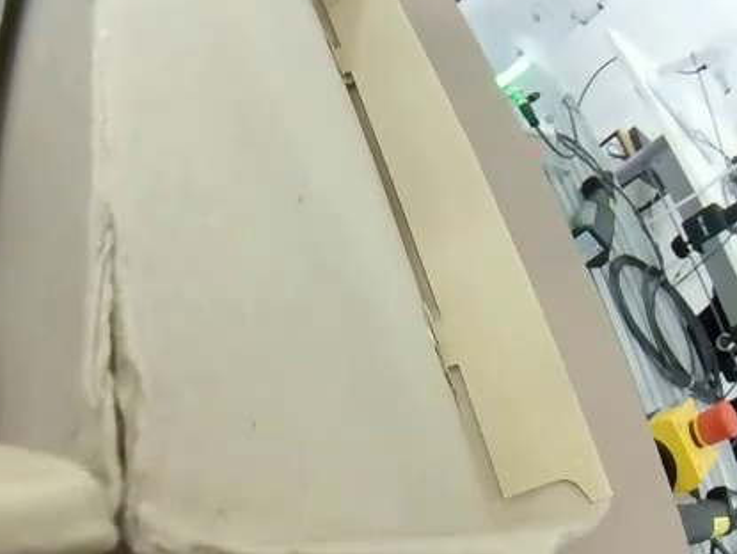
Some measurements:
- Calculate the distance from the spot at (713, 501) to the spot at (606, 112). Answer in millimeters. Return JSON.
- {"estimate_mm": 732}
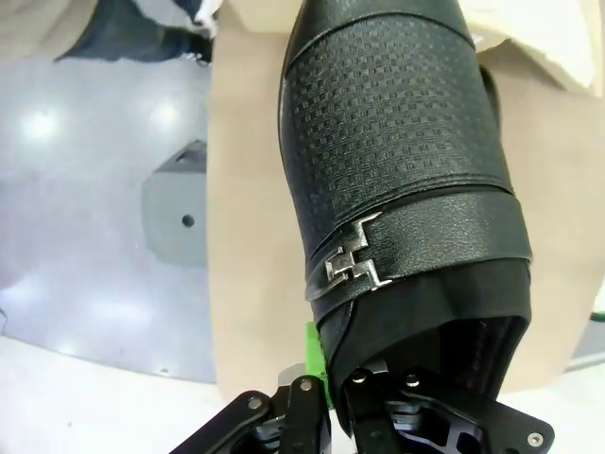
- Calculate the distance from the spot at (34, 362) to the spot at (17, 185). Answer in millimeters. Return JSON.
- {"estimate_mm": 1059}
